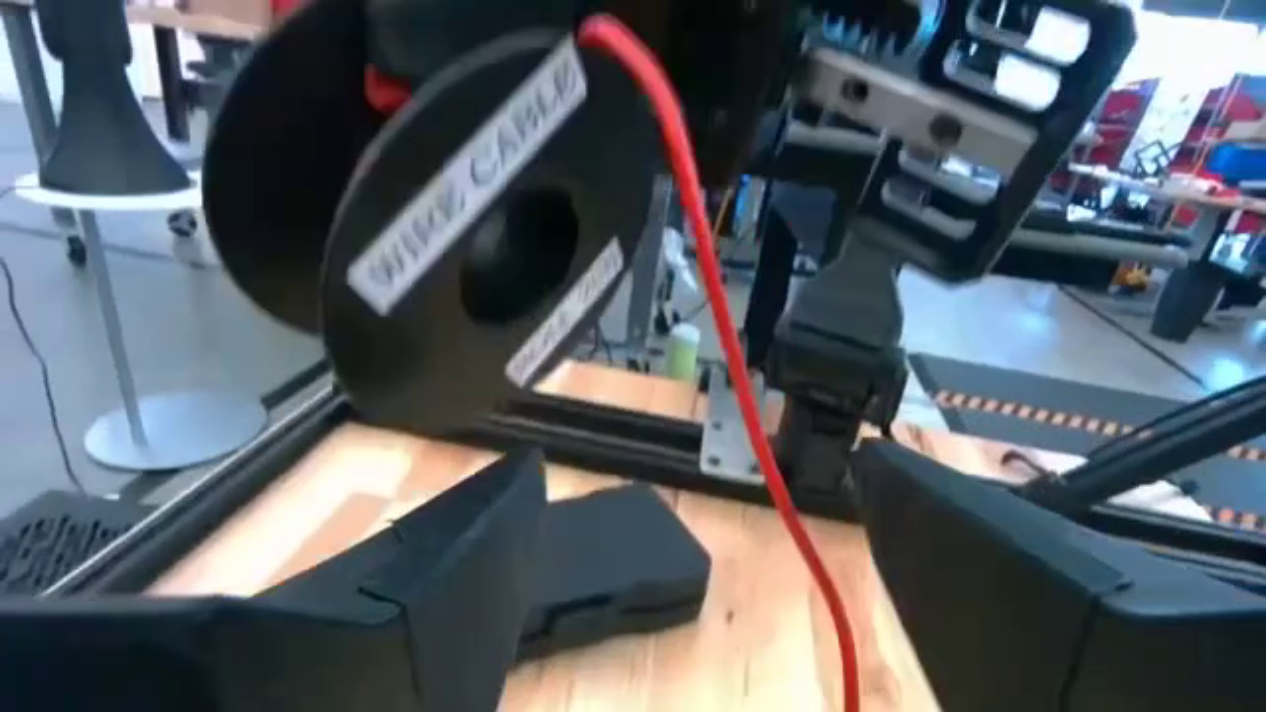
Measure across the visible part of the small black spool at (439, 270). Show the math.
True size ≈ 6.6 cm
Edge pixels: (341, 385), (616, 66)
Size in pixels = √((616 - 341)² + (385 - 66)²) = 421 px
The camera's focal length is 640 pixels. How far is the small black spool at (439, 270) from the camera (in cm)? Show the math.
Depth = focal length · true size / size in pixels = 640 · 6.6 / 421 = 10.0 cm
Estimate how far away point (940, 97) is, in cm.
12.4
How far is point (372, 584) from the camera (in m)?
0.06
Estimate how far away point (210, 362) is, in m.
2.01
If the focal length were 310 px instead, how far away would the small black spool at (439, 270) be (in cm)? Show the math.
Depth = focal length · true size / size in pixels = 310 · 6.6 / 421 = 4.9 cm
